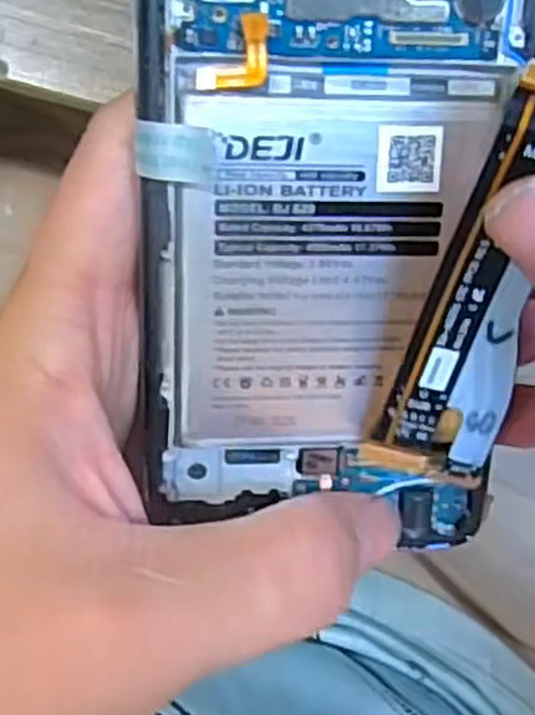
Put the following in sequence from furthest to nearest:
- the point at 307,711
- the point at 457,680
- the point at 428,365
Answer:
1. the point at 457,680
2. the point at 307,711
3. the point at 428,365

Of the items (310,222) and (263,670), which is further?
(263,670)

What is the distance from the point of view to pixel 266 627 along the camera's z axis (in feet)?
0.502

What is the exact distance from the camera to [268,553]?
157mm

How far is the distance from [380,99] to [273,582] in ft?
0.291

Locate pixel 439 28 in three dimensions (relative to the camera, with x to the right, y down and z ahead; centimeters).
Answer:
(3.1, -6.0, 15.2)

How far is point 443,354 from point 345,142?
45 millimetres

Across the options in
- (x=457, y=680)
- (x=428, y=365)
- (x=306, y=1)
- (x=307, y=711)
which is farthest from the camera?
(x=457, y=680)

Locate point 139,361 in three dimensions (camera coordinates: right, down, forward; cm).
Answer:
(-2.5, 0.1, 17.0)

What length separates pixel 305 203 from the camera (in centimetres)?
16.1

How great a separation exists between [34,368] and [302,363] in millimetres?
52

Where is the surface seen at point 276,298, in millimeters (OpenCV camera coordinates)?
(2, -12, 168)

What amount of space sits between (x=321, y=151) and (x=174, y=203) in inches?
1.14

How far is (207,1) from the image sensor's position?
0.478ft

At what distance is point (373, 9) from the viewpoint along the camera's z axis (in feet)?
0.488

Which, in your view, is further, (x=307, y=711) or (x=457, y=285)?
(x=307, y=711)

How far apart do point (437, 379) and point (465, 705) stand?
25.3 centimetres

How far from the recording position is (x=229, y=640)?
0.152m

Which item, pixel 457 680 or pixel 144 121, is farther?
pixel 457 680

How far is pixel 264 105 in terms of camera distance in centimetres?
15.3

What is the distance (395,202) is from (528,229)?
33 mm

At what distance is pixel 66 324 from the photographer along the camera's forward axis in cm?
16.0

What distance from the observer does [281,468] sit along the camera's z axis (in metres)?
0.187
